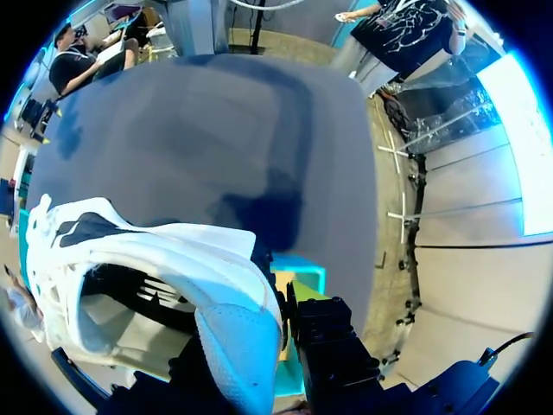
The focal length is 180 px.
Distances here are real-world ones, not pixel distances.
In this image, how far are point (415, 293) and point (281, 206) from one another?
1.930 m

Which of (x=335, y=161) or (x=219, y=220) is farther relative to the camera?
(x=335, y=161)

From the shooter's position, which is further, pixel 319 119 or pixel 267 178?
pixel 319 119

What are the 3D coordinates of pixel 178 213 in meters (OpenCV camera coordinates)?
(-0.223, 0.005, 0.381)

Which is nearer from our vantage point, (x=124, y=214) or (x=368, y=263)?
(x=124, y=214)

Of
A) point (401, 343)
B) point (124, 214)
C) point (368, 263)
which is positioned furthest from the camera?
point (401, 343)

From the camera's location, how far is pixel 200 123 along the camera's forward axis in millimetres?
412

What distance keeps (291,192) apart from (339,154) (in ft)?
0.598

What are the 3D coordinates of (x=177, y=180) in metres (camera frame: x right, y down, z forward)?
(-0.233, -0.075, 0.388)

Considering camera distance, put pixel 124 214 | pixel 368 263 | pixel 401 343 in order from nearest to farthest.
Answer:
pixel 124 214, pixel 368 263, pixel 401 343

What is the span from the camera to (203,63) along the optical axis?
434mm

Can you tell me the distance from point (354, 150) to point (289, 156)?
20.5 centimetres

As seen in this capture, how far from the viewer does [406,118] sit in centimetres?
137.0

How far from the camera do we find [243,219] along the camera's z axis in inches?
15.92

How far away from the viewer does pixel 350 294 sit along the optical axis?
42.6 cm

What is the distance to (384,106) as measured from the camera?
1.525 m

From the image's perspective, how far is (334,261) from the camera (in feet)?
1.404

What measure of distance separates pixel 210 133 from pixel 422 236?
5.606 ft

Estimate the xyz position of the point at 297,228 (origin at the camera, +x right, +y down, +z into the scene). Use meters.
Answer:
(0.052, 0.040, 0.422)

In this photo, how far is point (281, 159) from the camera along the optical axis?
0.436 metres

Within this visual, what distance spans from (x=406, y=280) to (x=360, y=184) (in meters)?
1.546

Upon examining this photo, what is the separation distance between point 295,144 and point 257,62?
1.150ft

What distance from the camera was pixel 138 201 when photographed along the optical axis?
364 mm
